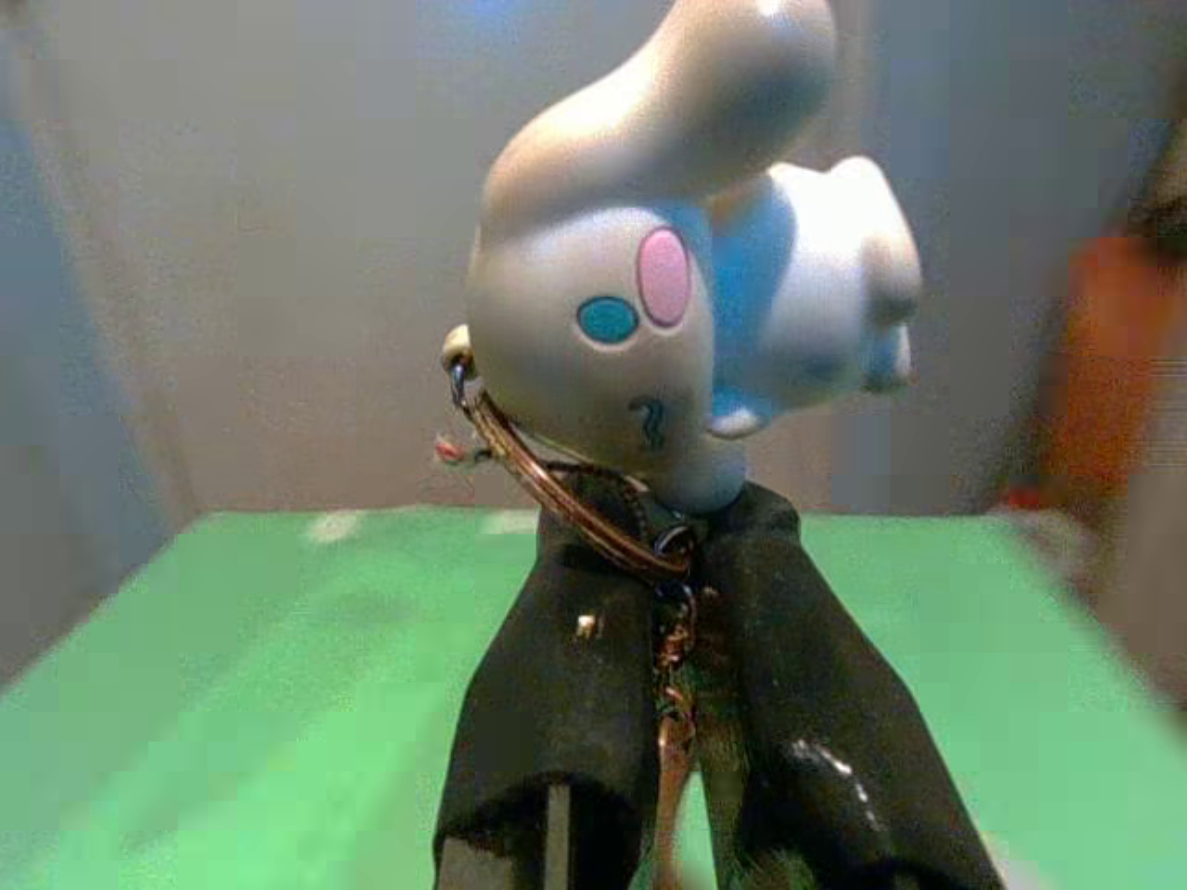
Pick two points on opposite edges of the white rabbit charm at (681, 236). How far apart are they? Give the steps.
Physical size ≈ 4.1 cm
Endpoints: (582, 91), (797, 407)
Size in pixels = √((797 - 582)² + (407 - 91)²) = 382 px
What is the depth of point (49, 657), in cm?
42.5
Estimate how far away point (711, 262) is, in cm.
7.7
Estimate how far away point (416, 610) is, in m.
0.446
